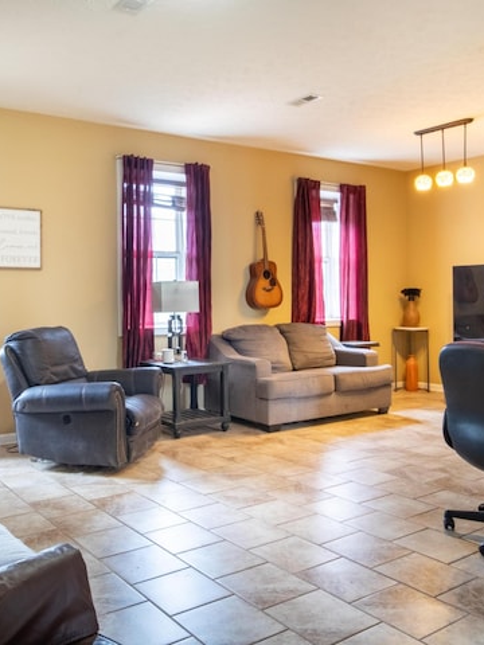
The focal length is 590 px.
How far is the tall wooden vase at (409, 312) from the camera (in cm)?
744.9
